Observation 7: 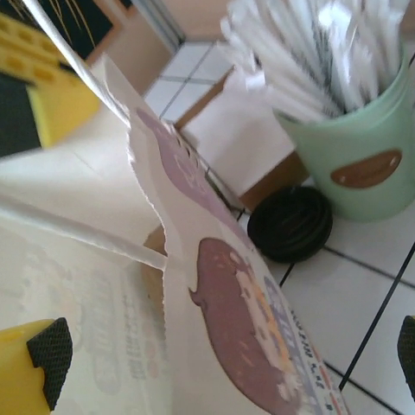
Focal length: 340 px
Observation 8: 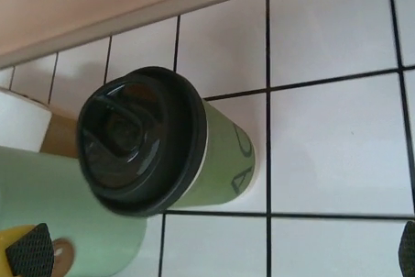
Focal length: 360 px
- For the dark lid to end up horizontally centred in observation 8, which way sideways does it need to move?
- right
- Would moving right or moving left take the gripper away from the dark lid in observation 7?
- left
